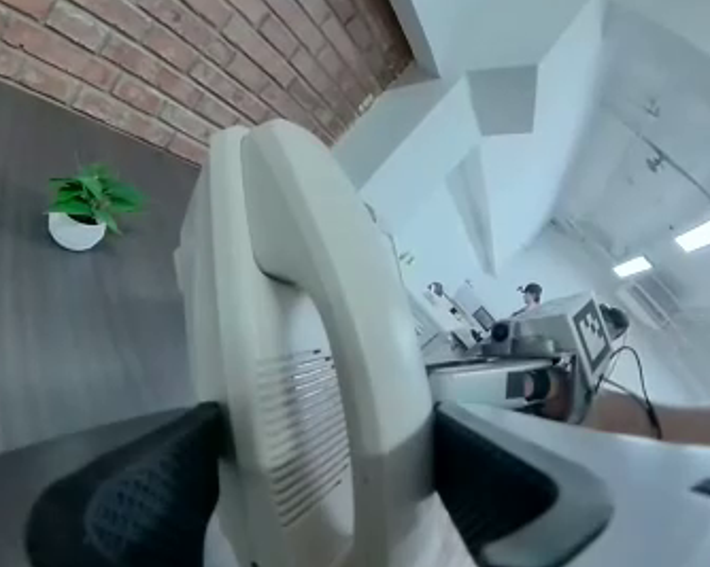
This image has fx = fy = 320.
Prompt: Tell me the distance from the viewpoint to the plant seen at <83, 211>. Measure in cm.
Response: 24.0 cm

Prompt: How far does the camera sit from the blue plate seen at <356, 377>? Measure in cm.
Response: I'd need a view that shows the blue plate, and this one doesn't.

